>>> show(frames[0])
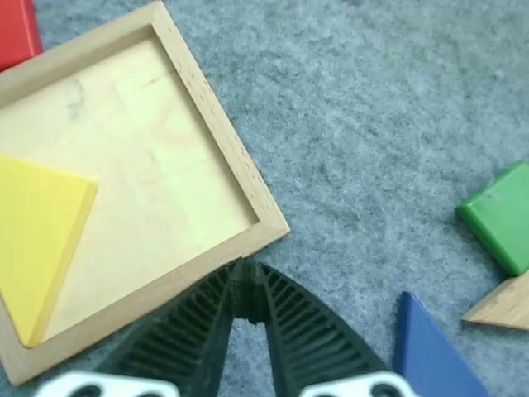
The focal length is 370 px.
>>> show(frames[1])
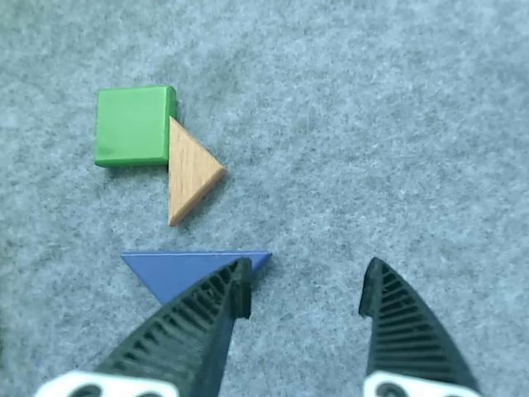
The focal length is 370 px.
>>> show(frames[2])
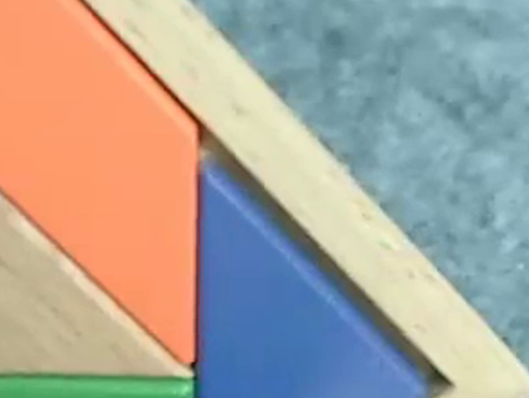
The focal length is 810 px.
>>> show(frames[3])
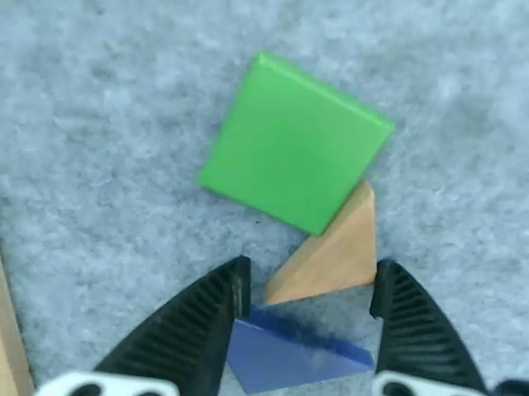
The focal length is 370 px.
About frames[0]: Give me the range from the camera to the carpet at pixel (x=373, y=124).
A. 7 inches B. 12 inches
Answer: A
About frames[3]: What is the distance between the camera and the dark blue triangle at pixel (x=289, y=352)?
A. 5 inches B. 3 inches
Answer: A
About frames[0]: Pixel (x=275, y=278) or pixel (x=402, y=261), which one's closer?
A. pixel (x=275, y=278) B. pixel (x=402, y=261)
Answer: A
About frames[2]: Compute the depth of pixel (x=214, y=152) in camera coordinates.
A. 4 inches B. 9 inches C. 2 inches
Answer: A
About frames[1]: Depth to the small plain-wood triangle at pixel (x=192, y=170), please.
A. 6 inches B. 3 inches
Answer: A
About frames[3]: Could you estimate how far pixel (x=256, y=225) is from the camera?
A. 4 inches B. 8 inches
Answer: A
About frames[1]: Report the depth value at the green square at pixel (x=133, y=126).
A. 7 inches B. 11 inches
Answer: A
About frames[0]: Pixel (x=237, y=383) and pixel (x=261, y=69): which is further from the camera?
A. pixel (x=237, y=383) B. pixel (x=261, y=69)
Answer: B
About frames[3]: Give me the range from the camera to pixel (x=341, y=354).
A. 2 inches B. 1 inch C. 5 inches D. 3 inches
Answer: C
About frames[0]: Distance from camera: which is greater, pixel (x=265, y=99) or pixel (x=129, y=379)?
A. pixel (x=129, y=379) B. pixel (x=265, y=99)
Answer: B
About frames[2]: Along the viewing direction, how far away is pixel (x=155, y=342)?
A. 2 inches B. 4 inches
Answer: B
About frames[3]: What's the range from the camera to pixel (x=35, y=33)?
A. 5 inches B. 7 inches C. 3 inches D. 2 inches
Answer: C
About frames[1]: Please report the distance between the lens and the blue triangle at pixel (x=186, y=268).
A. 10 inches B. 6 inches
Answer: B
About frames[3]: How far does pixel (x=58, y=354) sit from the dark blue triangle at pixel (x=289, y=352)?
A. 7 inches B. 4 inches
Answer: B
